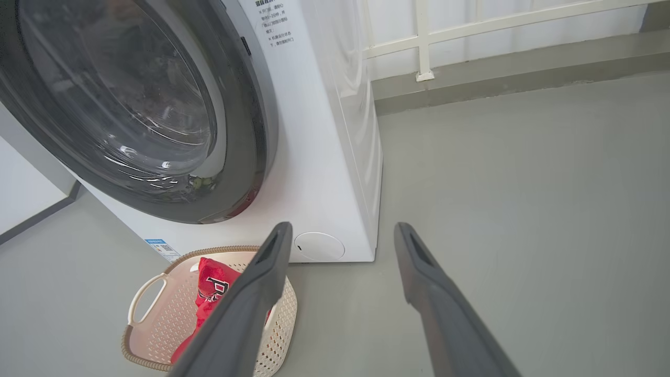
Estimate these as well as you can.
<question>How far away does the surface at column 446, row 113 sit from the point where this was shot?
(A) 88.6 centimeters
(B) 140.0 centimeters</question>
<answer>A</answer>
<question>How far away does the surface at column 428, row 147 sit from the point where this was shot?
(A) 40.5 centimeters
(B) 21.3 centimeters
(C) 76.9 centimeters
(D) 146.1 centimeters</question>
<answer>C</answer>
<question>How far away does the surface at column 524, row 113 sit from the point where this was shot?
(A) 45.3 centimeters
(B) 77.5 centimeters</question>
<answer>B</answer>
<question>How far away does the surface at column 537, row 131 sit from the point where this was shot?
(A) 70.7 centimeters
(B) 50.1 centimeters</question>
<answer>A</answer>
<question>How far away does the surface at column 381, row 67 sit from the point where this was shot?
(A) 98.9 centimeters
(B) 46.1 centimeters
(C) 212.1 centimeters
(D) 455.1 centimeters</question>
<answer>A</answer>
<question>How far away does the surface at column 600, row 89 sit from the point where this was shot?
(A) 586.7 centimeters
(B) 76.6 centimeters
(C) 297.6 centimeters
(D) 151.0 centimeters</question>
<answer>B</answer>
